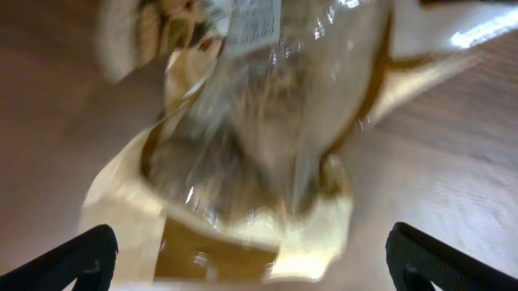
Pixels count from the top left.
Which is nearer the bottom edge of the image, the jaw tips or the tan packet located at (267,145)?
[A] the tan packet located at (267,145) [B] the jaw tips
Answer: B
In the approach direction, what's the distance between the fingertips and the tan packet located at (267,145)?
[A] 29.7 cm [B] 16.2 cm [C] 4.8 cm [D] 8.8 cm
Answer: C
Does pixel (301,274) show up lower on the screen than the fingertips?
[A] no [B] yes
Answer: B
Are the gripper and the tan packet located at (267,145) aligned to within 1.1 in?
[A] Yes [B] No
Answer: A
